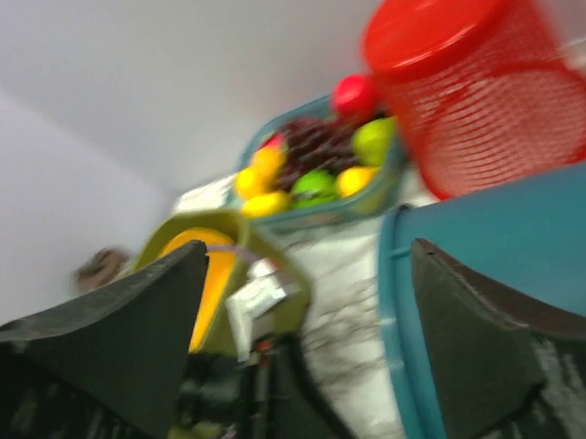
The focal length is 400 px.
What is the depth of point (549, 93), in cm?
41.4
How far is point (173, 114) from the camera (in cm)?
84.0
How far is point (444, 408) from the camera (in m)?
0.108
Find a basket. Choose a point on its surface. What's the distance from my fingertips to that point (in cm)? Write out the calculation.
Where the fingertips would meet: at (306, 248), depth ≈ 14.9 cm
Basket: at (469, 70), depth ≈ 37.8 cm
Ahead = object depth - fingertip depth = 37.8 - 14.9 = 22.9 cm
Right of the fingertips ≈ 14.4 cm
Down from the fingertips ≈ -13.7 cm
Straight-line distance = sqrt(ahead^2 + right^2 + down^2) = sqrt(22.9^2 + 14.4^2 + (-13.7)^2) = 30.3 cm
